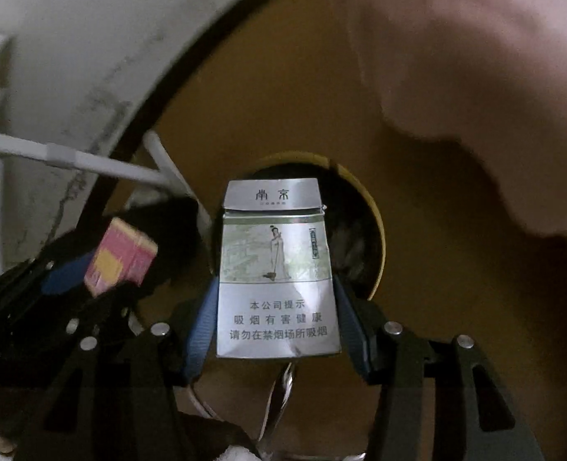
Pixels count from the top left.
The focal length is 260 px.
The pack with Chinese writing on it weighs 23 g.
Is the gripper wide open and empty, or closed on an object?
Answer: The gripper is closed on an object.
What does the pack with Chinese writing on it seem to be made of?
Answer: Thin cardboard
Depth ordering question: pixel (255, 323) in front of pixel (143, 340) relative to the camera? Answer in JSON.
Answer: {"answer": false}
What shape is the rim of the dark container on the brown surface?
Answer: The rim is round.
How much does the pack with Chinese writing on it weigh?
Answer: 23 g
